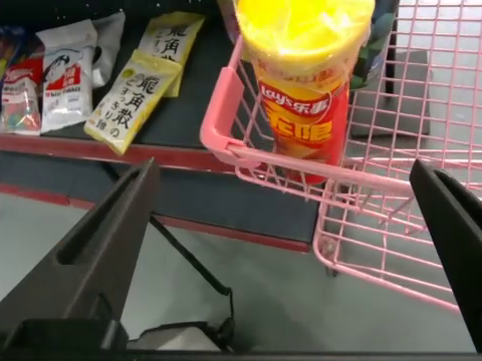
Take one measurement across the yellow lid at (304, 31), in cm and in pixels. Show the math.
True size: about 6.1 cm
Endpoints: (241, 31), (368, 31)
Apparent size = 368 - 241 = 127 px
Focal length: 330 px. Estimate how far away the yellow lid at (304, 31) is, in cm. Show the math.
Distance = focal length * true size / apparent size = 330 * 6.1 / 127 = 15.9 cm
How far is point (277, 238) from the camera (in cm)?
85.6
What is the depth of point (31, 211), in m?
1.302
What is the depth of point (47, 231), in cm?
124.3
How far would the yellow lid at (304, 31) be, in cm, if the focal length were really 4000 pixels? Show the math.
Distance = focal length * true size / apparent size = 4000 * 6.1 / 127 = 192.1 cm
